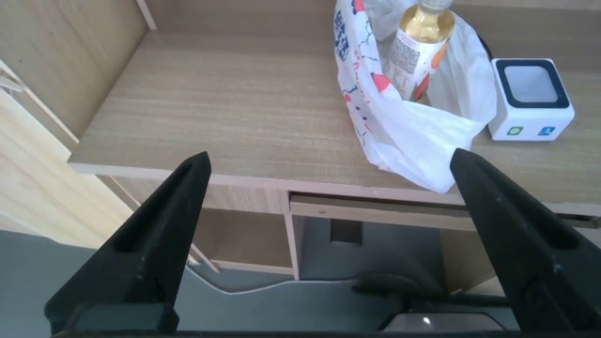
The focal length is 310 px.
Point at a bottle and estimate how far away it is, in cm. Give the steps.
Location: (424, 32)
Opposite edges: (396, 37), (443, 55)
Apparent span = sqrt((443 - 396)**2 + (55 - 37)**2) = 50 px
Real span ~ 6.7 cm
Depth = focal length * real span / apparent span = 310 * 6.7 / 50 = 41.5 cm
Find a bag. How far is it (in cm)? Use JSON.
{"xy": [411, 134], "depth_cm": 34.4}
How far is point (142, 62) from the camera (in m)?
0.537
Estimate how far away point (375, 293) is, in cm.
99.0
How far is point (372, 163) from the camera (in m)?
0.411
